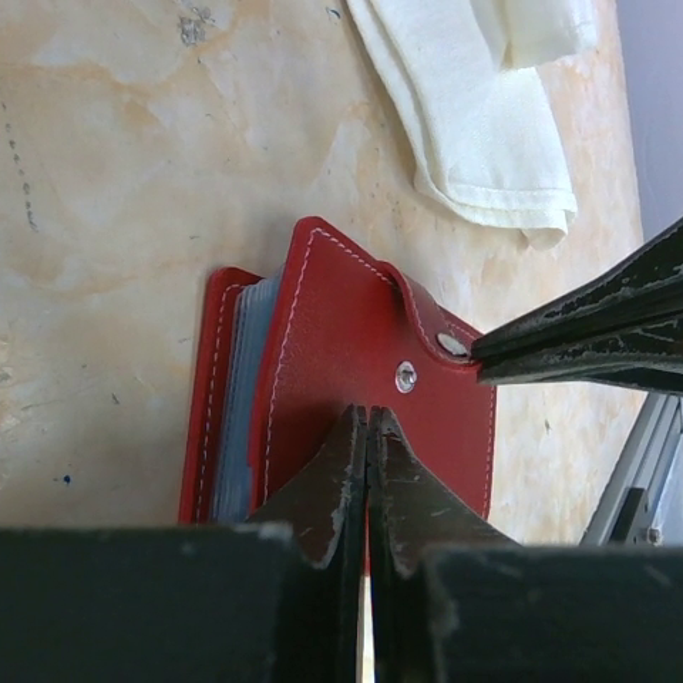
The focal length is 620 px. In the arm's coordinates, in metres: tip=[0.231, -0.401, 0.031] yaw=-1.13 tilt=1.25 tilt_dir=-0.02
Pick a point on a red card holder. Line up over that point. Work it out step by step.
Red card holder: pixel (363, 323)
Going straight down, the gripper lands at: (306, 422)
Gap right in the image ≈ -0.001 m
Gap up in the image ≈ 0.024 m
Image right, in the arm's axes = (cos(yaw), sin(yaw)) = (cos(-1.13), sin(-1.13)) = (0.427, -0.904)
Image up, in the arm's axes = (-sin(yaw), cos(yaw)) = (0.904, 0.427)
Move = gap right × image right + gap up × image up = -0.001 × (0.427, -0.904) + 0.024 × (0.904, 0.427) = (0.021, 0.011) m
Goal = tip + move = (0.231, -0.401) + (0.021, 0.011) = (0.252, -0.390) m
Distance to move = √(0.021² + 0.011²) = 0.024 m
Already lined up (within 0.02 m)? 0.024 ≥ 0.02, so no
